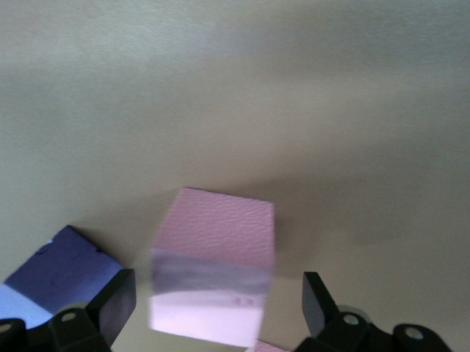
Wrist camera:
Query: Check the wrist cam and decide if the hand goes up or down to aim at the pink cube @ (x=215, y=265).
(1) down
(2) up
Result: 2
Query: What direction, left or right, puts the gripper in line with the purple cube @ (x=59, y=273)?
(1) right
(2) left
Result: 2
Query: How far forward of the tool tip is the purple cube @ (x=59, y=273), along the tool axis?
(1) 4 millimeters
(2) 7 millimeters
(3) 27 millimeters
(4) 14 millimeters
Result: 3
